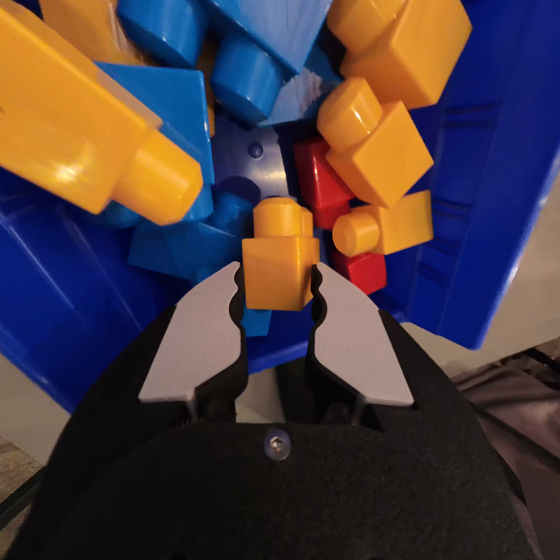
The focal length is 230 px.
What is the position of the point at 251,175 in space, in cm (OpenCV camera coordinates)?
(-1.9, -7.1, 16.0)

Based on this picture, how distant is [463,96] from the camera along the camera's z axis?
0.381 ft

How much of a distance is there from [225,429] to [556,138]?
15.8 cm

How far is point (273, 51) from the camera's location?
0.084 m

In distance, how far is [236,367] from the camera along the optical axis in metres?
0.070

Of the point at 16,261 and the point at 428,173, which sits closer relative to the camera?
the point at 16,261

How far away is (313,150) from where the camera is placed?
0.133 metres

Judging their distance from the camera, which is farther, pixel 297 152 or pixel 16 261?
pixel 297 152

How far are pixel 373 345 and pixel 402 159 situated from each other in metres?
0.095

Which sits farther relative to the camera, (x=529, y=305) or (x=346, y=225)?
(x=529, y=305)

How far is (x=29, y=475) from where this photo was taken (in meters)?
1.188

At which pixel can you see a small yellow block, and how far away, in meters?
(276, 272), 0.122 meters

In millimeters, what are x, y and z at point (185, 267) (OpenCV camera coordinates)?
(-58, -8, 143)

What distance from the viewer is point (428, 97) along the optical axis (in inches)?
4.25

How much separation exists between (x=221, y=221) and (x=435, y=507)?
138mm

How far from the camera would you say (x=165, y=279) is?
0.171 meters

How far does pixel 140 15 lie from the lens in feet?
0.240

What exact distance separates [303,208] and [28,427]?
0.302m
